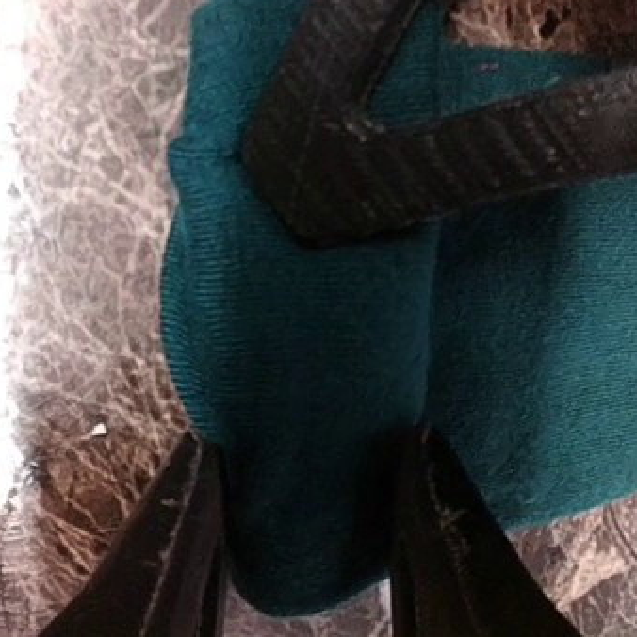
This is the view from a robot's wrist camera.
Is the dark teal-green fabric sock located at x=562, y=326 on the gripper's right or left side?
right
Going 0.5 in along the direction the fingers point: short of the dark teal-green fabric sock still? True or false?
True
